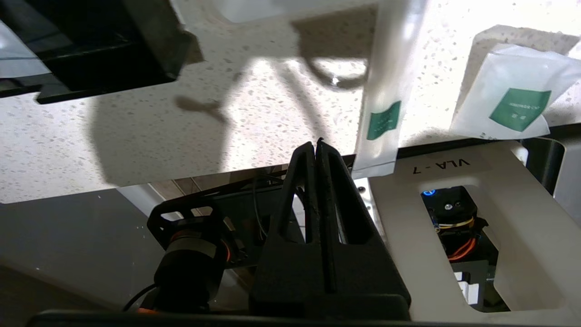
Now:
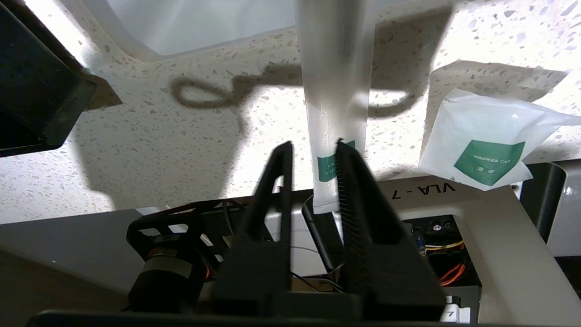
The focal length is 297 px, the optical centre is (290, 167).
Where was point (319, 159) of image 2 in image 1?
[372, 114]
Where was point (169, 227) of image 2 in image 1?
[192, 210]
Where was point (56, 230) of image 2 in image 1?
[45, 235]
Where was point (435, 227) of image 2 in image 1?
[446, 206]
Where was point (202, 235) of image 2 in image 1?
[225, 218]
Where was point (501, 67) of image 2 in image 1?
[530, 31]
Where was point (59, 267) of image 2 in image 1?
[43, 277]
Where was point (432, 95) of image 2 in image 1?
[472, 57]
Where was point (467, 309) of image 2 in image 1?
[476, 285]
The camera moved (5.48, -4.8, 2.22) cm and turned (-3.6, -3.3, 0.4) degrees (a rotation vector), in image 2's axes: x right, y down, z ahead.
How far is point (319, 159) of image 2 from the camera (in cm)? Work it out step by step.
In image 1: (372, 114)
Lens distortion: small
Corrected for the turn = (372, 114) rotated by (3.6, 3.3, -0.4) degrees = (392, 93)
Shift in x = 392 - 319 = 73 px
Pixels from centre = 392 - 290 = 102 px
Depth = (focal length × move right - pixels from centre × move ahead) / shift = (297 × 5.48 - 102 × 2.22) / 73 = (1627.56 - 226.44) / 73 = 1401.12 / 73 = 19.2 cm
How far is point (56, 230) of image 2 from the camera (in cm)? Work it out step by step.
In image 1: (45, 235)
Lens distortion: small
Corrected for the turn = (45, 235) rotated by (3.6, 3.3, -0.4) degrees = (76, 215)
Shift in x = 76 - 56 = 20 px
Pixels from centre = 76 - 290 = -214 px
Depth = (focal length × move right - pixels from centre × move ahead) / shift = (297 × 5.48 - (-214) × 2.22) / 20 = (1627.56 - (-475.08)) / 20 = 2102.64 / 20 = 105.1 cm
